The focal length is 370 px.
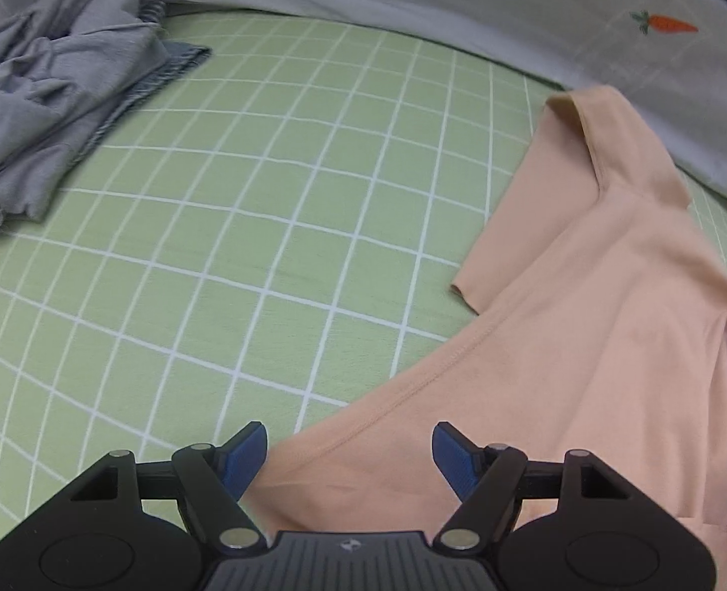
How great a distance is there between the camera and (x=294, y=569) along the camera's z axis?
47mm

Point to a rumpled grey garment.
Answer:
(24, 107)

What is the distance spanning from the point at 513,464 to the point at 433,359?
3.97 inches

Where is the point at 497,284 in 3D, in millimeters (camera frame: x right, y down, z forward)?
(77, -8, 207)

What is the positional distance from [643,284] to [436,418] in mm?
184

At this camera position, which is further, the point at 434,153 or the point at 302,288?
the point at 434,153

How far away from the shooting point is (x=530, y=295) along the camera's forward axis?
0.670 ft

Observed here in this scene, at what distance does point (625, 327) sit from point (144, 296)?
29.4 cm

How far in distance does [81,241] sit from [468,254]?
0.253 metres

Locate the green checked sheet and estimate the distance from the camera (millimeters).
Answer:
(260, 238), 209 millimeters

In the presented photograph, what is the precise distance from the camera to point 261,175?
0.228 meters

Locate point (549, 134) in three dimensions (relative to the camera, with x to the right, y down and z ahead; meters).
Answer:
(0.160, -0.144, 0.276)

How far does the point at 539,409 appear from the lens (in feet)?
0.578

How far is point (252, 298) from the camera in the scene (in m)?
0.194

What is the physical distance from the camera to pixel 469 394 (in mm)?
180

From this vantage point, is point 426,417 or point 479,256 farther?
point 479,256

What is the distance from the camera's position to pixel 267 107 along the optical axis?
25.8 cm

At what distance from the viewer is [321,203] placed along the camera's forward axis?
0.729ft

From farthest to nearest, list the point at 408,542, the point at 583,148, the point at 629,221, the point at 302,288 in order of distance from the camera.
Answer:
the point at 583,148 → the point at 629,221 → the point at 302,288 → the point at 408,542
